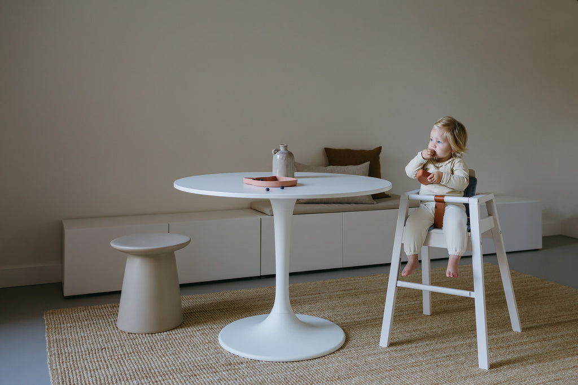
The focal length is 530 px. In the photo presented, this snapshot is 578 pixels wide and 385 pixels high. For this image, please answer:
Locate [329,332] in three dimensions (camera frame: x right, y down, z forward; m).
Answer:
(0.19, 0.65, 2.44)

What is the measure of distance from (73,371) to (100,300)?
1019mm

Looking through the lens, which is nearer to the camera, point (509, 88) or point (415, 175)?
point (415, 175)

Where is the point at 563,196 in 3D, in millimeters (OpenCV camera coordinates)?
(2676, 41, 5148)

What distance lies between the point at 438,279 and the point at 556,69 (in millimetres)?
2875

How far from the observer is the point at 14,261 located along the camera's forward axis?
134 inches

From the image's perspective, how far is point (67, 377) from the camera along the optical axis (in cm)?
203

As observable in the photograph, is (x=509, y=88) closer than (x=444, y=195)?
No

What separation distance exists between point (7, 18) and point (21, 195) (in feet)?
3.61

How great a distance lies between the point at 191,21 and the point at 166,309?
2.13 m

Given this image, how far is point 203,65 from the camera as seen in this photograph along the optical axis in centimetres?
378

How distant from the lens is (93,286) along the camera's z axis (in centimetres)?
316

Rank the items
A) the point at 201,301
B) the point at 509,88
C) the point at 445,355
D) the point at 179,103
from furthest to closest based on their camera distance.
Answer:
1. the point at 509,88
2. the point at 179,103
3. the point at 201,301
4. the point at 445,355

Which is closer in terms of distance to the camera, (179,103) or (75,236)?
(75,236)

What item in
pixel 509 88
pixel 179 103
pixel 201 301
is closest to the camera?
pixel 201 301

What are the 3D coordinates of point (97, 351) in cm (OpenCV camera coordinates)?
(-83, 69, 227)

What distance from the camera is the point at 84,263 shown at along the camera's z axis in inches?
123

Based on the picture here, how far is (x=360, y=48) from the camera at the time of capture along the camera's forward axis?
4.28 m

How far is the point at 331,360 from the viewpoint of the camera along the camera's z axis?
218 centimetres

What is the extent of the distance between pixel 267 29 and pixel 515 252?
268 centimetres

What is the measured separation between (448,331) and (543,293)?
97 cm

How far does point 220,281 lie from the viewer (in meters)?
3.49

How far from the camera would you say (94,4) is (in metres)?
3.45
